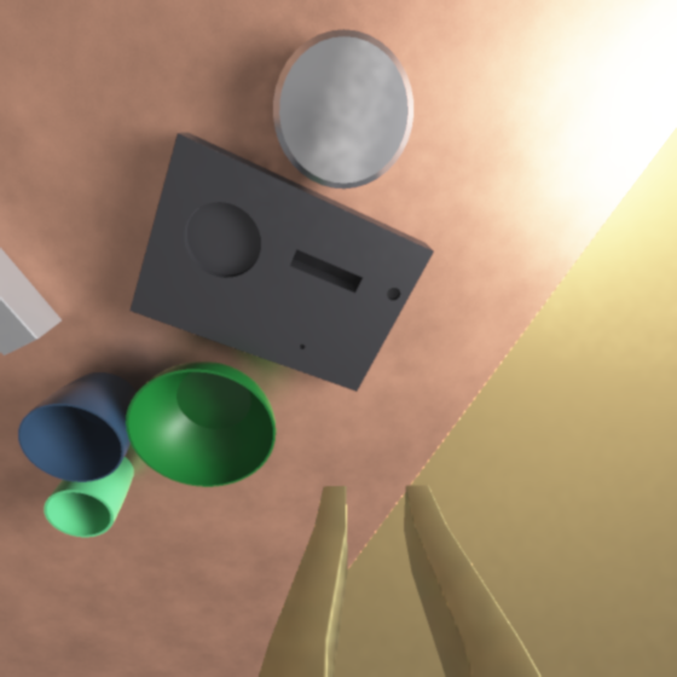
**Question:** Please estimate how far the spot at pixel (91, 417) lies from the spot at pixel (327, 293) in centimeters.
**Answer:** 24.1 cm

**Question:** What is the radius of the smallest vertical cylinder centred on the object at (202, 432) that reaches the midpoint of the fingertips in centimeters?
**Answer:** 14.6 cm

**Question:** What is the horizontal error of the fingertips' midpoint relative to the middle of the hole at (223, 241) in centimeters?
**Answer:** 9.0 cm

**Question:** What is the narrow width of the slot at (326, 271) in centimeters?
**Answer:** 1.3 cm

